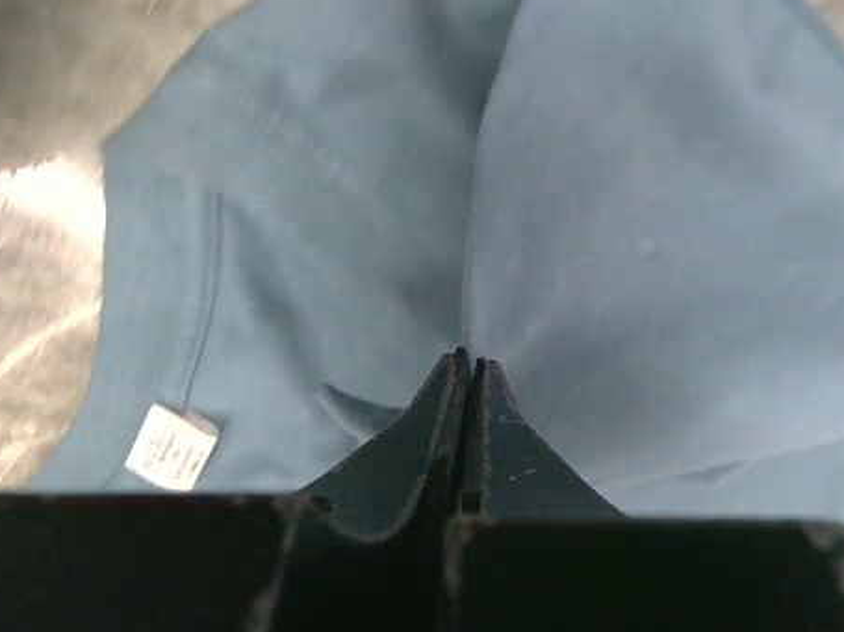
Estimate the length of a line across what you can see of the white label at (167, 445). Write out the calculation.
Real span: about 2.1 cm
Endpoints: (140, 432), (205, 464)
Span in pixels = sqrt((205 - 140)^2 + (464 - 432)^2) = 72 px
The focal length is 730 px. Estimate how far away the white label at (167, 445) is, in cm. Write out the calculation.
Depth = focal length * real span / span in pixels = 730 * 2.1 / 72 = 21.3 cm
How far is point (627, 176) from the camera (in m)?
0.222
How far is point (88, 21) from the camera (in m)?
0.178
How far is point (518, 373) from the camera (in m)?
0.226
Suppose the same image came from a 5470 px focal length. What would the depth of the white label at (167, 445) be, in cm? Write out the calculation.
Depth = focal length * real span / span in pixels = 5470 * 2.1 / 72 = 159.5 cm
